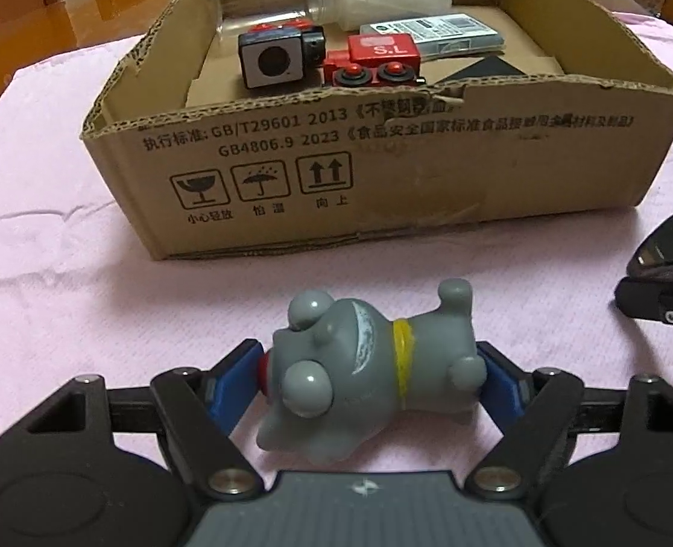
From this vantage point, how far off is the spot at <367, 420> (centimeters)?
Looks like 12.3 cm.
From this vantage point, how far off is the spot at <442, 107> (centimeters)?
Looks like 14.2 cm.
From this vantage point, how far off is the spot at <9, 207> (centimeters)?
Looks like 23.1 cm.
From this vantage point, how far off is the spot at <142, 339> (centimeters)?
Looks like 17.8 cm.
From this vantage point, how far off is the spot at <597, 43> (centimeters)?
Looks like 20.1 cm.
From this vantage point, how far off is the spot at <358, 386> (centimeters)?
Looks like 12.0 cm.
